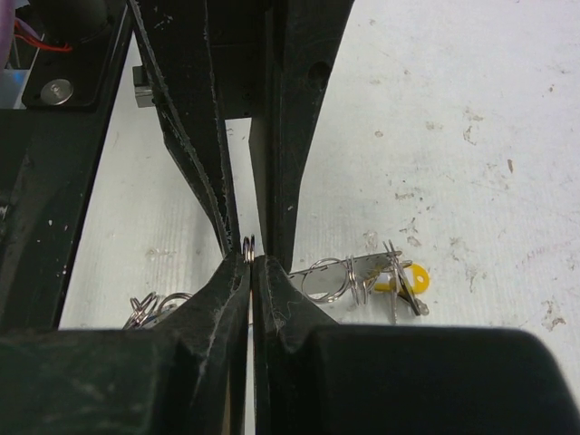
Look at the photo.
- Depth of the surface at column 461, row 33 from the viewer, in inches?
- The depth is 15.8 in.
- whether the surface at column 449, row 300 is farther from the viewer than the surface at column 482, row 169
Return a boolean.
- false
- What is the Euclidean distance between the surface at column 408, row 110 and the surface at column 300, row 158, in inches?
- Close to 9.9 in.
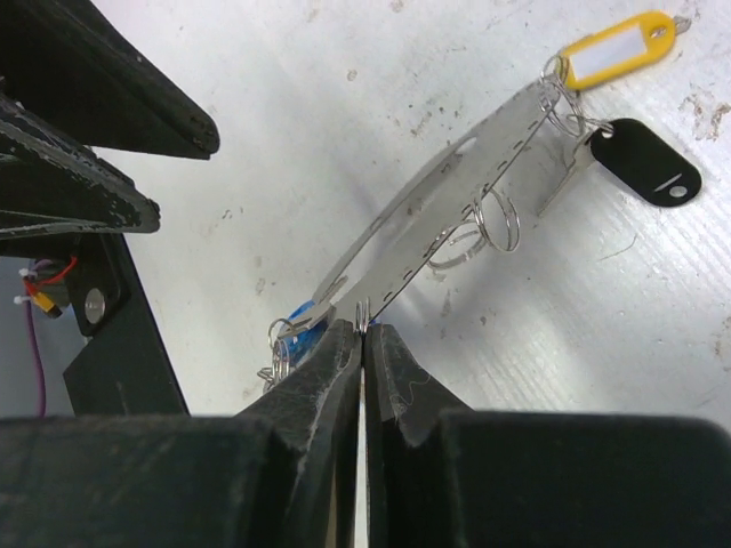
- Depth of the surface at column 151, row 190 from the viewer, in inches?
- The depth is 15.9 in.
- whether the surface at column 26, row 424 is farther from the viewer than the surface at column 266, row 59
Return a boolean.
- false
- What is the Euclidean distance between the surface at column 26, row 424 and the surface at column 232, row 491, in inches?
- Close to 0.6 in.
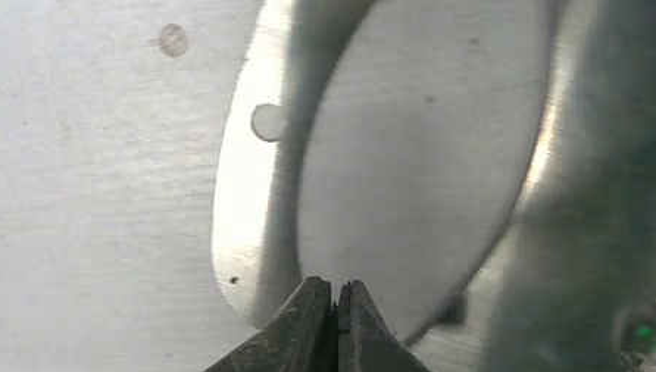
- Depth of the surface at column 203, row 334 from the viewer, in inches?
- The depth is 6.7 in.
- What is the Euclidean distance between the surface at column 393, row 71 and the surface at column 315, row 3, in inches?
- Close to 0.9 in.
